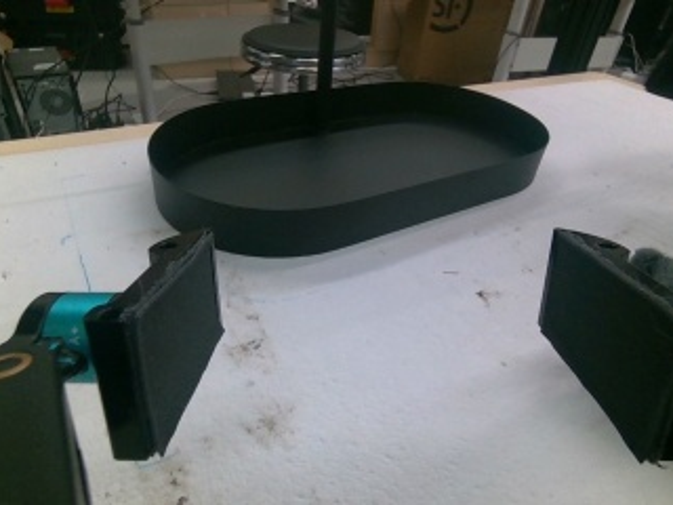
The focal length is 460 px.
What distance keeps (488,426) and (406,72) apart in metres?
2.78

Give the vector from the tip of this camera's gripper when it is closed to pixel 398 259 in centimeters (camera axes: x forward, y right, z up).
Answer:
(13.9, 2.4, 0.3)

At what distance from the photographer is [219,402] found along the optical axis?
17.3 cm

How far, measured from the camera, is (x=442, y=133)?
1.308ft

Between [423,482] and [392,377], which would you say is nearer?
[423,482]

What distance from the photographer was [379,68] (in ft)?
9.31

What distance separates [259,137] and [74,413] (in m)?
0.24

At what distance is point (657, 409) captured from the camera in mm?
72

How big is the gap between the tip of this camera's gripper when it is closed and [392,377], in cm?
8.8

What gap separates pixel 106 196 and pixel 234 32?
1711mm

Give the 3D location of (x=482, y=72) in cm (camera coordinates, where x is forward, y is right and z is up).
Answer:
(264.9, 85.4, 105.0)

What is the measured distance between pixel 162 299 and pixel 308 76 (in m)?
1.20

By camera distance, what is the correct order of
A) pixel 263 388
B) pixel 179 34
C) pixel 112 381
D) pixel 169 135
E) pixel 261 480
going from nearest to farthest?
pixel 112 381
pixel 261 480
pixel 263 388
pixel 169 135
pixel 179 34

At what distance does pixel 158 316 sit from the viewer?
0.07 m

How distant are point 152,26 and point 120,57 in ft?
3.11

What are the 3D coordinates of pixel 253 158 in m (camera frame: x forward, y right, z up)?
(0.329, -0.060, 0.067)

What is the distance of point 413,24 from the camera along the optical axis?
2516mm

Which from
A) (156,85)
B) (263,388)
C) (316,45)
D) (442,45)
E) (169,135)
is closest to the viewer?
(263,388)

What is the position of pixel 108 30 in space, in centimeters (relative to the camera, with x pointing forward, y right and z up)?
(227.9, -114.1, 111.0)

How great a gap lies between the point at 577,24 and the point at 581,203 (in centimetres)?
120.3

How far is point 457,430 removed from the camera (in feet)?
0.56

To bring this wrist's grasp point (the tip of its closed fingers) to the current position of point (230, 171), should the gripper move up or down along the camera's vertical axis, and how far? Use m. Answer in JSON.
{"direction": "up", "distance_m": 0.063}

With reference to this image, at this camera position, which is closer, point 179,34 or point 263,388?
point 263,388

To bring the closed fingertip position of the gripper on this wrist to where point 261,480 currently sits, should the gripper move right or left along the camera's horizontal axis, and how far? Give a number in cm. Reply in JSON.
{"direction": "left", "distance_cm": 3.5}

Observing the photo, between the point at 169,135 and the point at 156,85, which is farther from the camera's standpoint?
the point at 156,85

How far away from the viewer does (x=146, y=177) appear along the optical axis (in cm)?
30.1

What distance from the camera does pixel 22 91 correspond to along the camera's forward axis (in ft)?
4.25
